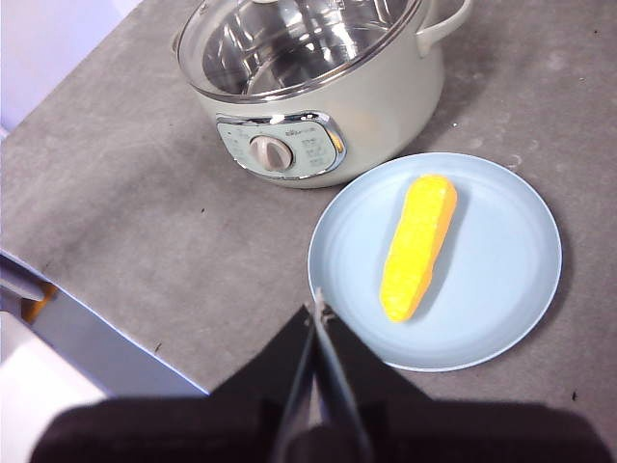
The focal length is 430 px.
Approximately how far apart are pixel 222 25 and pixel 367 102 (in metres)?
0.205

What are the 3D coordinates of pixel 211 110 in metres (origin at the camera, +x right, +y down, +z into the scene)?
(-0.093, -0.107, 0.388)

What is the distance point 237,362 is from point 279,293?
7.0cm

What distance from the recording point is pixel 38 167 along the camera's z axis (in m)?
0.656

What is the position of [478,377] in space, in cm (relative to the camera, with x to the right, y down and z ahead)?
(11.7, 10.6, 31.5)

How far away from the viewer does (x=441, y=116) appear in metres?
0.456

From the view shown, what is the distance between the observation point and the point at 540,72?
44.2 cm

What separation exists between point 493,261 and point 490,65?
0.240 m

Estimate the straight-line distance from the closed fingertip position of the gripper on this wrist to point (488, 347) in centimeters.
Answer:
22.1

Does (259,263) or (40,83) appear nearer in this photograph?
(259,263)

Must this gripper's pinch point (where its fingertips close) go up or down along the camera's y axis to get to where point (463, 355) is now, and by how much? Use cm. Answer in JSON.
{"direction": "down", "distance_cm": 6.5}

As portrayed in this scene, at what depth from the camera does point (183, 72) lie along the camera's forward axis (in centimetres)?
40.5

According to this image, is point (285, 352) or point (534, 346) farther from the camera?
point (534, 346)

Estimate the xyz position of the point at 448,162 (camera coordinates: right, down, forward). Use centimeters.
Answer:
(12.1, -6.2, 39.9)

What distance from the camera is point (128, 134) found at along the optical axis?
624 millimetres

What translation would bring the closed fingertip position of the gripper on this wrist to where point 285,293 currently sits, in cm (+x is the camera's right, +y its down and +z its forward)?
(-2.8, 3.3, 27.0)

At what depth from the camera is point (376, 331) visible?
1.152 feet

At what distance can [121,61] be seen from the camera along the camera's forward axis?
752 millimetres

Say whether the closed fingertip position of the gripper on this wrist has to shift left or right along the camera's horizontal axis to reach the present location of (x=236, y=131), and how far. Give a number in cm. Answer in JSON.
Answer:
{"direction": "left", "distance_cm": 7.0}

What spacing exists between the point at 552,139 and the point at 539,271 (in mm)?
140

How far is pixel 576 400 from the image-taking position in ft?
0.946

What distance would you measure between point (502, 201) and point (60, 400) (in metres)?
0.455

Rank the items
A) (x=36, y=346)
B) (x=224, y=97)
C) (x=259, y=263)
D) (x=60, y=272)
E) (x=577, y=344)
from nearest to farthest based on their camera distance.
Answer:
(x=577, y=344), (x=224, y=97), (x=259, y=263), (x=36, y=346), (x=60, y=272)

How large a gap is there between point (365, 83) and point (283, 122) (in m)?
0.073

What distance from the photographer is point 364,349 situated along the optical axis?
0.326ft

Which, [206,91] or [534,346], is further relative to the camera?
[206,91]

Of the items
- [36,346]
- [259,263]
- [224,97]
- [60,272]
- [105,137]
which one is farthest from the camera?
[105,137]
